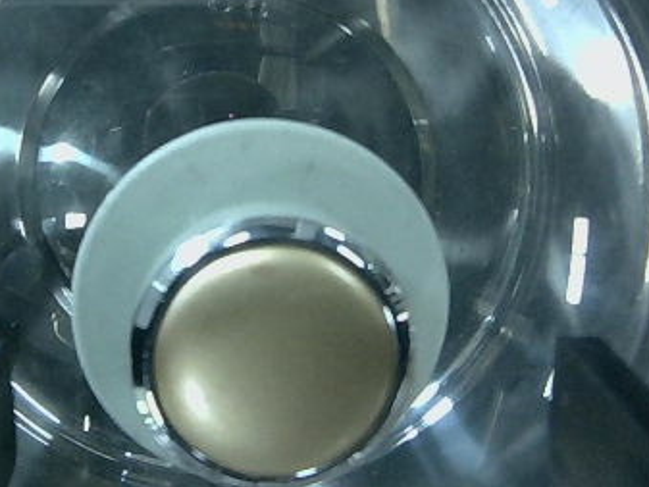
Width of the brass knob please.
Answer:
Roughly 0.038 m
